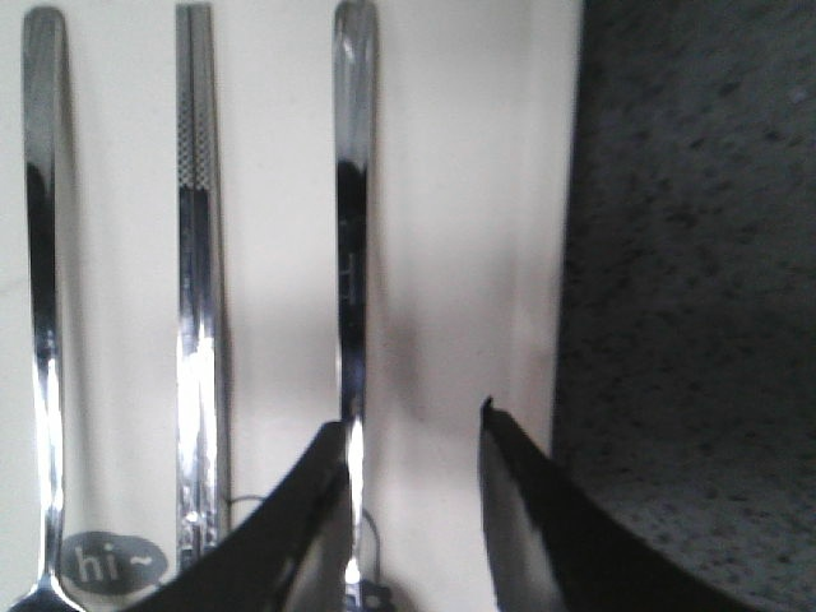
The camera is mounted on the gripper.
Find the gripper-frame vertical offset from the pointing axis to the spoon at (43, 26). 7.7 cm up
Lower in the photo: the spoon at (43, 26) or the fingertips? the fingertips
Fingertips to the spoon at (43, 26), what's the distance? 13.5 cm
